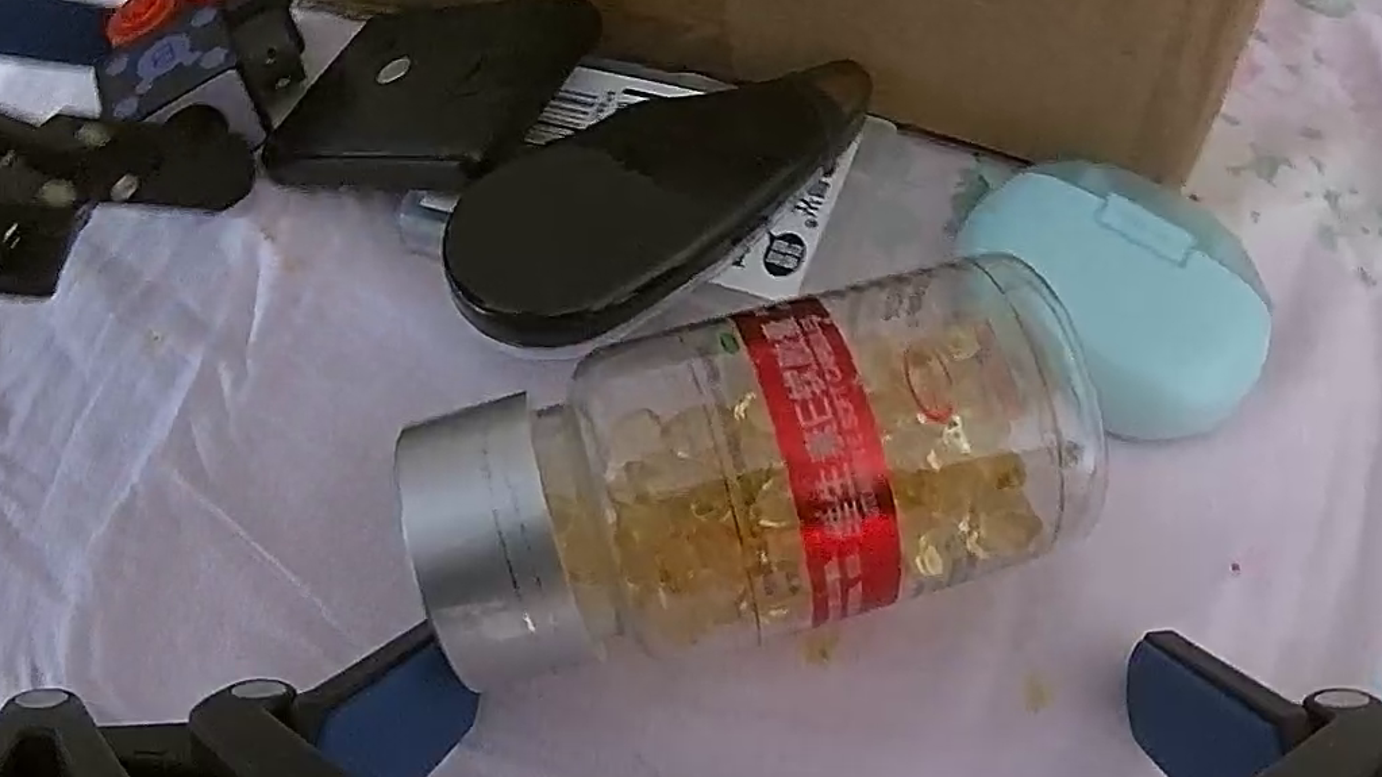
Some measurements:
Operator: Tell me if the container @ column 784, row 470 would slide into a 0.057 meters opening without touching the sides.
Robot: Yep
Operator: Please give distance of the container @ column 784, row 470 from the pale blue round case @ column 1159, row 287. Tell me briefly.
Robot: It's about 0.081 meters.
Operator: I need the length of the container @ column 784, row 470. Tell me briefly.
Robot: Estimated 0.089 meters.
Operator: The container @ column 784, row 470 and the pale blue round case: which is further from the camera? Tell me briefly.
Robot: The pale blue round case is further away.
